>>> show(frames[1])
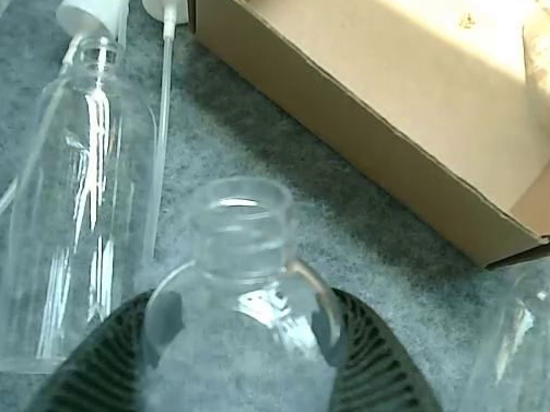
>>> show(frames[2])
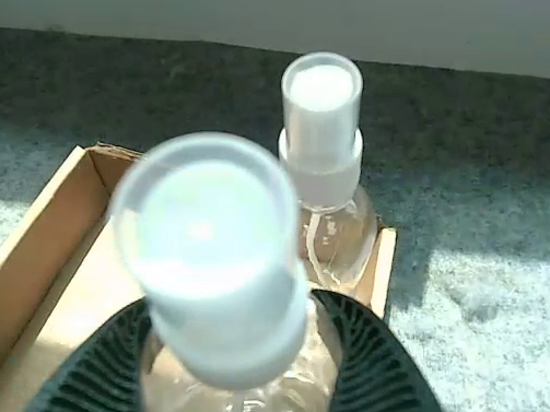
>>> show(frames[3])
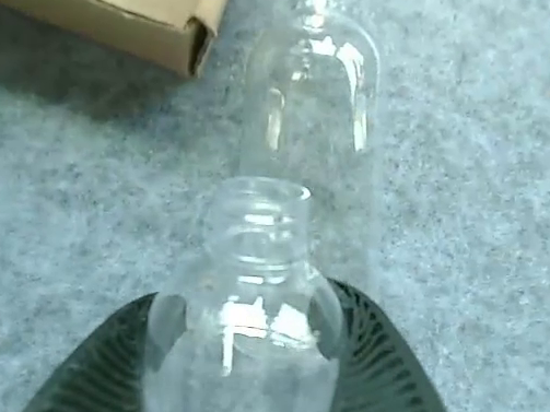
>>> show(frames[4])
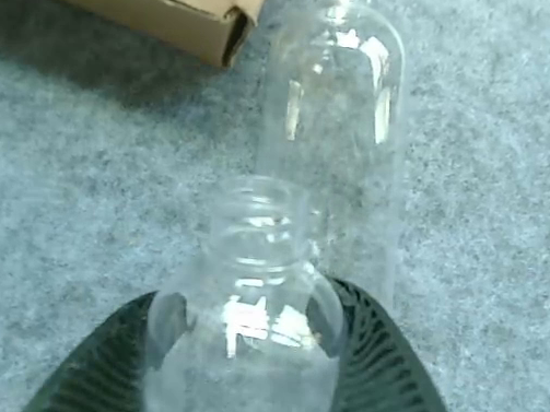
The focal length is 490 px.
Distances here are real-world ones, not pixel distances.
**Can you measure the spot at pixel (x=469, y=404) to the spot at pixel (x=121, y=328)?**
approx. 4.9 inches

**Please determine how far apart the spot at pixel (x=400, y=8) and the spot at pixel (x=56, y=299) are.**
approx. 5.6 inches

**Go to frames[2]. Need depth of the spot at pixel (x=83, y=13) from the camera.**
approx. 13.4 inches

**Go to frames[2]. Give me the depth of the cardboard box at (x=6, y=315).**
approx. 8.0 inches

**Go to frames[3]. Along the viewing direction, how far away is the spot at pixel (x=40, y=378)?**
approx. 5.8 inches

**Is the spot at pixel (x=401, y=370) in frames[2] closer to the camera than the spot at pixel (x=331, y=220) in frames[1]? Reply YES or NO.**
YES

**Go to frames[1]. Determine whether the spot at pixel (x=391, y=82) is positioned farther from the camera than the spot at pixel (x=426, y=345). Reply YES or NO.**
YES

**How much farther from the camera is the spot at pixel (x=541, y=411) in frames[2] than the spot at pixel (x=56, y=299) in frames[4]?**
2.5 inches

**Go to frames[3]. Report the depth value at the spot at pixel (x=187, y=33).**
approx. 4.6 inches

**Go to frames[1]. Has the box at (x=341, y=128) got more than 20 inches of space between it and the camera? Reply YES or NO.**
NO

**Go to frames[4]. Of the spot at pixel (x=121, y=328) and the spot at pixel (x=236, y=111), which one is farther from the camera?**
the spot at pixel (x=236, y=111)

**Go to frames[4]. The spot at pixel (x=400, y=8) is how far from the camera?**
approx. 6.4 inches

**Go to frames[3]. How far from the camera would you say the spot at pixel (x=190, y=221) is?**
approx. 6.1 inches

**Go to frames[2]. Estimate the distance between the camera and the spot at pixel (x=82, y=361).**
approx. 3.6 inches

